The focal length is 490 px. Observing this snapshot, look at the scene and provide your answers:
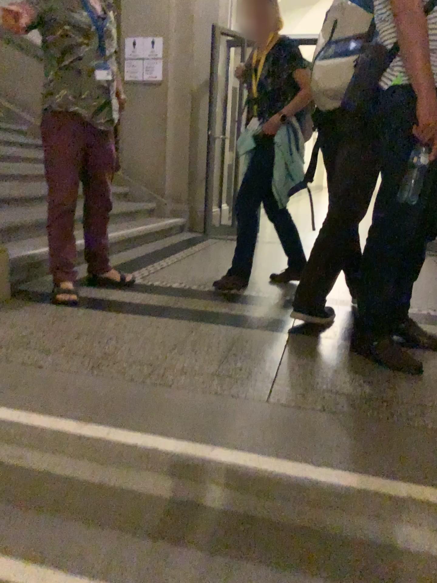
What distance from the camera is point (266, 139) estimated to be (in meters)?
2.78

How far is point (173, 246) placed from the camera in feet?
13.7

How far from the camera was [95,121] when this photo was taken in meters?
2.45

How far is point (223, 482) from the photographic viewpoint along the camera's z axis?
1.17 meters

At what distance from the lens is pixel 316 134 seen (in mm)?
2619

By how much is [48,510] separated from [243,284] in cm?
187

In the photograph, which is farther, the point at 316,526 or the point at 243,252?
the point at 243,252

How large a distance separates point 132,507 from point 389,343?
116 cm

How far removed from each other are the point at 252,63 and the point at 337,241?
1.28 m

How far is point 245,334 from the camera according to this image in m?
2.03

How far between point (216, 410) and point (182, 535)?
0.36 metres

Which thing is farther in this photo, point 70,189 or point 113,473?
point 70,189

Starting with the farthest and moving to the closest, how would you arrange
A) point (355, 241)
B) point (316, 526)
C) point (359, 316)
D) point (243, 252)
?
point (243, 252) > point (355, 241) > point (359, 316) > point (316, 526)

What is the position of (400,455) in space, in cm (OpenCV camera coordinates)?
(45, 42, 120)

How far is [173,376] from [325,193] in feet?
5.29

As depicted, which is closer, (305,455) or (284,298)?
(305,455)

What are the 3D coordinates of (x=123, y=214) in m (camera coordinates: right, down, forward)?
(-0.95, -0.71, 4.87)

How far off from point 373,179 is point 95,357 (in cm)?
138

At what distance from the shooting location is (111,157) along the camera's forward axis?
2.71 meters

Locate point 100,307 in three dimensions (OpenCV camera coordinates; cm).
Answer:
(-55, 11, 229)

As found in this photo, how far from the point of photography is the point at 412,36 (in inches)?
58.0

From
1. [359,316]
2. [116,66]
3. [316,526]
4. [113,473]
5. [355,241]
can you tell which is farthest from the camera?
[116,66]

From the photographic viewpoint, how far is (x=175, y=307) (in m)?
2.37
